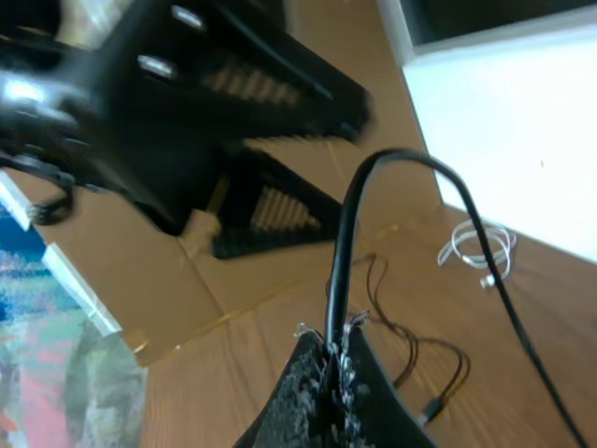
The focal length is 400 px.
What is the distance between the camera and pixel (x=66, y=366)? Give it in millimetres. About 905 mm.
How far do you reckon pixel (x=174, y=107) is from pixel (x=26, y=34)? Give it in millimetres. About 113 mm.
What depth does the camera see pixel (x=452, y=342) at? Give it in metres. About 0.603 m.
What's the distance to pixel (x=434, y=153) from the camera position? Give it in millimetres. About 934 mm.
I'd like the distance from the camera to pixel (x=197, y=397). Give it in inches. About 29.7 in.
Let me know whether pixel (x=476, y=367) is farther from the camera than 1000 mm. No.
